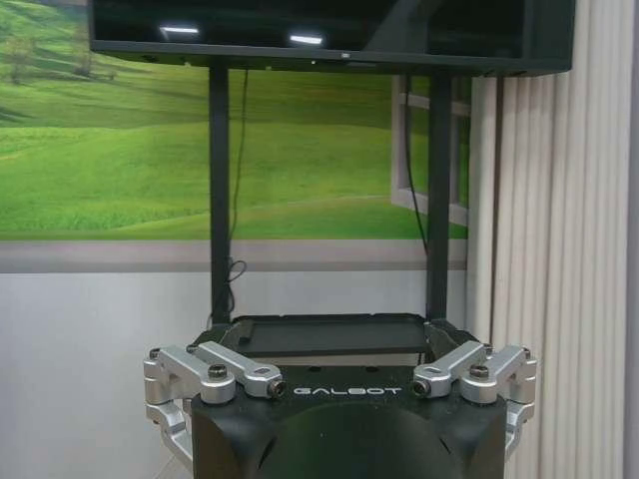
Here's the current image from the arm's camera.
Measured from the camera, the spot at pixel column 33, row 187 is 98.2 cm away.
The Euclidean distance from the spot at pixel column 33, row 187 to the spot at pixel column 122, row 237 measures 25.2 cm.
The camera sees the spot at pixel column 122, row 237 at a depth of 100.4 cm.
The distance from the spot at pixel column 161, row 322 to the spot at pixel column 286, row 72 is 72.7 cm.
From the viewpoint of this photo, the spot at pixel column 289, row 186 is 101.7 cm away.
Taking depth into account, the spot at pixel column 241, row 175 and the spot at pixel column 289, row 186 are 12.6 cm apart.
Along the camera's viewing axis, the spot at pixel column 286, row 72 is 99.0 cm out.
